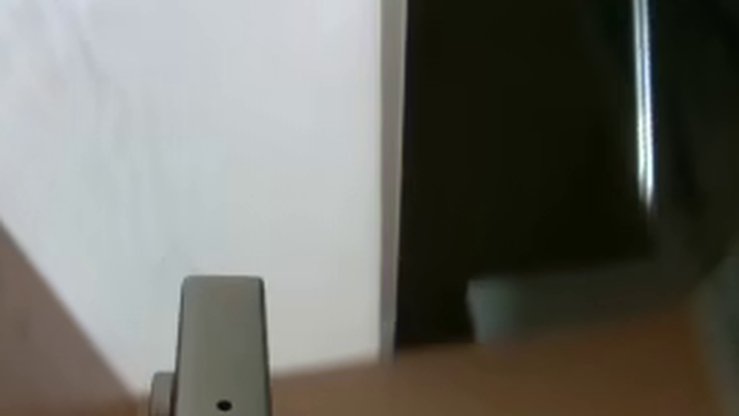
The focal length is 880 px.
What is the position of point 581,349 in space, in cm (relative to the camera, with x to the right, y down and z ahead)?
(27.4, 18.9, 121.6)

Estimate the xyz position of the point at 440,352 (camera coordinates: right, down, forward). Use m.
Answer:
(0.093, 0.199, 1.234)

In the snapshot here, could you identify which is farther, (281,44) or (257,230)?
(257,230)

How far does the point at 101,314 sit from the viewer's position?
1.002 m

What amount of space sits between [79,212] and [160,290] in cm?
20.0

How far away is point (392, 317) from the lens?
3.785ft

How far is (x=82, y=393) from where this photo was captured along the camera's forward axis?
0.982 metres

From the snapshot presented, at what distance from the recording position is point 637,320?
4.042 ft

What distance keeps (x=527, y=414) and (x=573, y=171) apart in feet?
1.304

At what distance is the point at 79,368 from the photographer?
0.984m

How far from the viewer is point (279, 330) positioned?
3.697 ft

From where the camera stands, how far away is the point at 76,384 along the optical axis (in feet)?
3.154

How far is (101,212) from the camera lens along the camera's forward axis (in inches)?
31.64

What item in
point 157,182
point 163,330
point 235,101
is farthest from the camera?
point 163,330

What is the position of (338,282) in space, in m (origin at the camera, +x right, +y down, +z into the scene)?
(-0.040, 0.087, 1.028)

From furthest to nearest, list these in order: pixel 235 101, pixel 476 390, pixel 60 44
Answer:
pixel 476 390 > pixel 235 101 > pixel 60 44

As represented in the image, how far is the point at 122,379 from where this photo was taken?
1.191 meters

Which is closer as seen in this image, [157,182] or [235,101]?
[235,101]

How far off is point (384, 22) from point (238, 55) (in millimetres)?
110

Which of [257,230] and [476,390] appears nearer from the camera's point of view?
[257,230]

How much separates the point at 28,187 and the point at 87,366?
35.5 cm

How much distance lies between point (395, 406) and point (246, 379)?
1128 mm

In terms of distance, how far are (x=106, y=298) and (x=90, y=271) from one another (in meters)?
0.074
